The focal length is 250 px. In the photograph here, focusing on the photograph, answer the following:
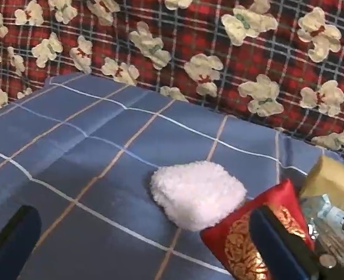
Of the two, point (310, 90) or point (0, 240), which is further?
point (310, 90)

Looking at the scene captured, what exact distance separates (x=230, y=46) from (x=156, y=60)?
12.7cm

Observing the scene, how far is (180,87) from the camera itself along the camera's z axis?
0.420 metres

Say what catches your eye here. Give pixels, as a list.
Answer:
- red pouch [250,250]

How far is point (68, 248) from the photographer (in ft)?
0.538

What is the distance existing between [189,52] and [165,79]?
0.238 ft

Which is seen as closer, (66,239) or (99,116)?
(66,239)

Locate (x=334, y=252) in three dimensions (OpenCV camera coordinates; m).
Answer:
(0.151, 0.101, 0.176)

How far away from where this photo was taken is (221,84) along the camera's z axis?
38.1 cm

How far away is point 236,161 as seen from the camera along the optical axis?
30.6cm

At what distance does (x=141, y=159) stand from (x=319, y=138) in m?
0.305

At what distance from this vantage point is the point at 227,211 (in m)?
0.197

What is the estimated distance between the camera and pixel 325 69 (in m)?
0.309

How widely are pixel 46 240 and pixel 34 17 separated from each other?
47.3 centimetres

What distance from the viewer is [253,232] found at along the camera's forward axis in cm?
10.7

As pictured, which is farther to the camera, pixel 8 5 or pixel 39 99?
pixel 8 5

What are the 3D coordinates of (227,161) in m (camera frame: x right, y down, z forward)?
(0.069, 0.026, 0.304)

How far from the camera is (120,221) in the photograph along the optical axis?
0.198 metres
